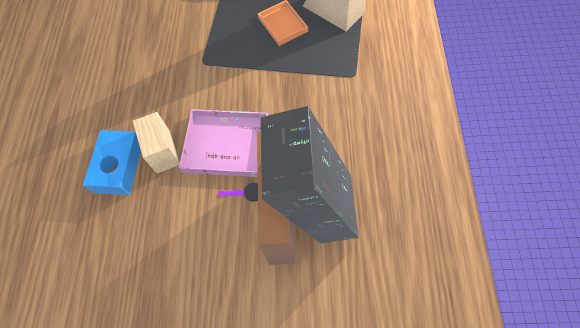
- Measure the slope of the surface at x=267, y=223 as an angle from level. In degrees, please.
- Approx. 0°
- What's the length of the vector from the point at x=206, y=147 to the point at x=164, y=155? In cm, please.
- Approx. 6 cm
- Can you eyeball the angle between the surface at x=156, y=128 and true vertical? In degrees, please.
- Approx. 90°
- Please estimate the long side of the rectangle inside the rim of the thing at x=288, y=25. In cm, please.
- Approx. 6 cm
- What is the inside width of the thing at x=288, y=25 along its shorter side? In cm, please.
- Approx. 5 cm
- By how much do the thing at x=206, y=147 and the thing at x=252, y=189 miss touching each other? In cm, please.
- Approx. 1 cm
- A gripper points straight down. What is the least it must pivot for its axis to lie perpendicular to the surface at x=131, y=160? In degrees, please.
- Approx. 89°
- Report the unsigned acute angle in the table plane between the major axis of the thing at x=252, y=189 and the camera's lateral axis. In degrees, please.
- Approx. 10°
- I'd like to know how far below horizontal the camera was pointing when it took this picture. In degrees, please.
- Approx. 65°
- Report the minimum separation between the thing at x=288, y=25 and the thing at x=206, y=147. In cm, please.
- Approx. 13 cm
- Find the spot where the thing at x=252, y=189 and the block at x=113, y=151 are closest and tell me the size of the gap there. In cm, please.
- Approx. 12 cm
